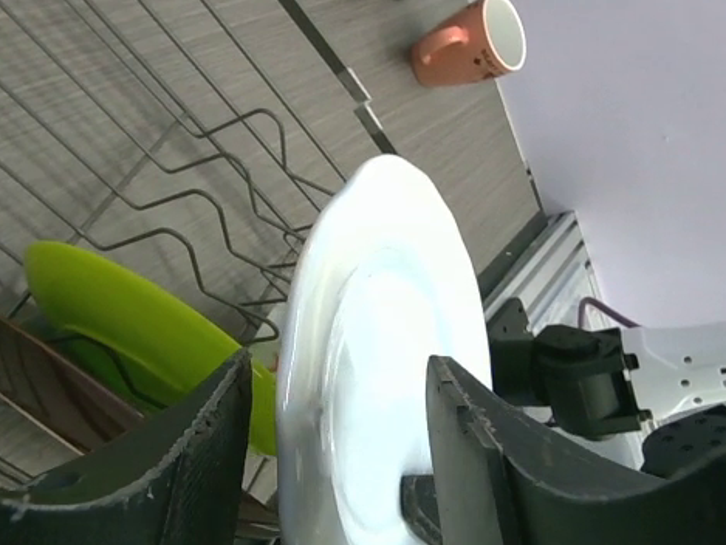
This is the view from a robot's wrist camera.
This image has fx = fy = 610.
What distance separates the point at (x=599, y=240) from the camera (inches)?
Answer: ~31.3 inches
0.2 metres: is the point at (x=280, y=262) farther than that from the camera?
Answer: yes
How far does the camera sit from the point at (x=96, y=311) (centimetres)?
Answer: ~22.8 centimetres
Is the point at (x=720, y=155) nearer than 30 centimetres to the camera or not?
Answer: no
